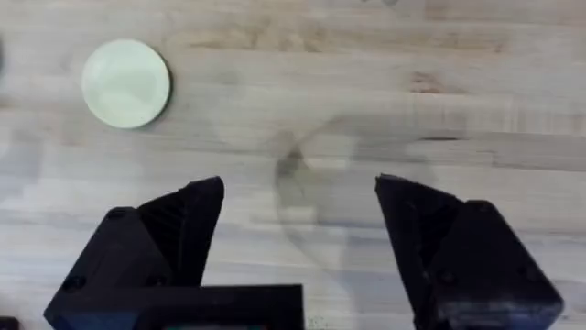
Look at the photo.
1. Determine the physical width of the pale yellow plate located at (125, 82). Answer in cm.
12.3
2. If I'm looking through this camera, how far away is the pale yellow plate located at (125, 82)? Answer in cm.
43.4
